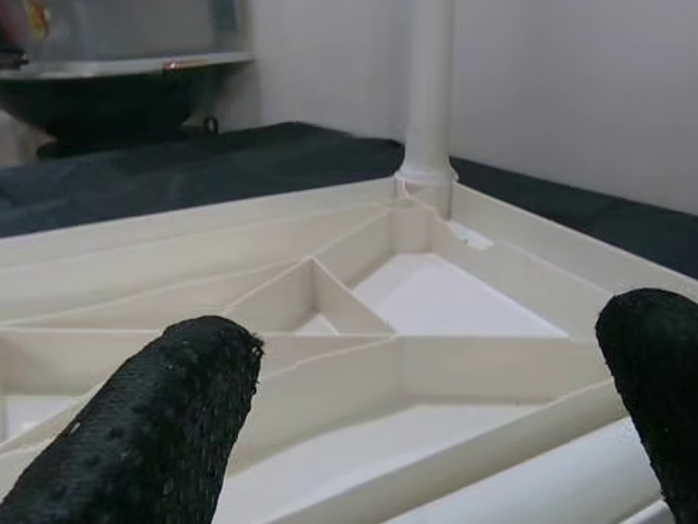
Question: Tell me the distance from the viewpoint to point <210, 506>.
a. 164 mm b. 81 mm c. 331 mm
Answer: b

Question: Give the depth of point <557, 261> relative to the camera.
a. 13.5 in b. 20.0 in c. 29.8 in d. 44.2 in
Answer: a

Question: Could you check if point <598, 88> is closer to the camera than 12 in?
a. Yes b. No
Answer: b

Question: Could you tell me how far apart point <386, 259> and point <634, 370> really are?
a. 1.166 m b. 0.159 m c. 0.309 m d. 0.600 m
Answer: c

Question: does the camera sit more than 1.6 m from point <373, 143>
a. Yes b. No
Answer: b

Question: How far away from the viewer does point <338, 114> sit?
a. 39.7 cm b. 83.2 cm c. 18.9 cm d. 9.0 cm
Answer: b

